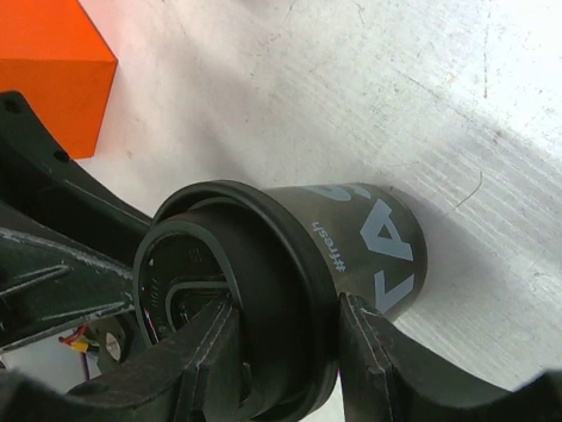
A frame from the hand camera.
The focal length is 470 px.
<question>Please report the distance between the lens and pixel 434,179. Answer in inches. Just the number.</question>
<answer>7.9</answer>
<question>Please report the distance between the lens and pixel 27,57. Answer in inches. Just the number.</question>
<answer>13.2</answer>
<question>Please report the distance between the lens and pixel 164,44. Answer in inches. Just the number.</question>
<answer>13.0</answer>
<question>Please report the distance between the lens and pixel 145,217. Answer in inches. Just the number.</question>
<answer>8.4</answer>
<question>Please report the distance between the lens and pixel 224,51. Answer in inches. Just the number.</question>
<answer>11.3</answer>
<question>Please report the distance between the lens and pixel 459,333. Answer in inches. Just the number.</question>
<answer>8.1</answer>
